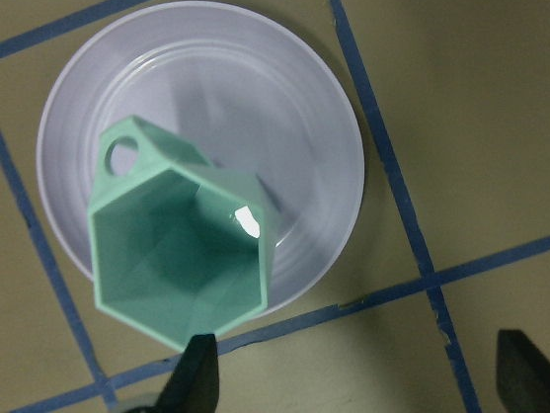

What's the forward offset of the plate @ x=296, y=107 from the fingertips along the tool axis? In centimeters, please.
13.9
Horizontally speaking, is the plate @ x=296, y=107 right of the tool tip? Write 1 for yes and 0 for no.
0
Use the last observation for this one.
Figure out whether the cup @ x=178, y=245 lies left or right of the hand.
left
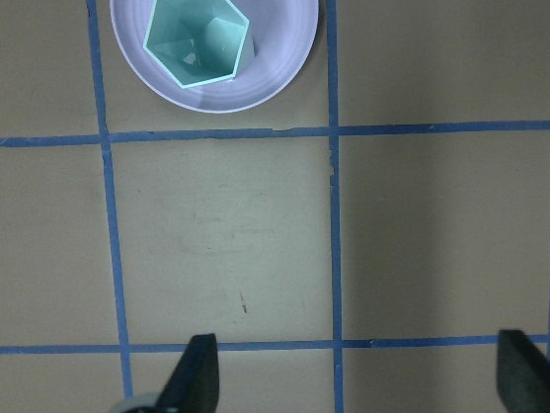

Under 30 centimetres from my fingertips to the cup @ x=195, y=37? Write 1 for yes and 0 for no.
0
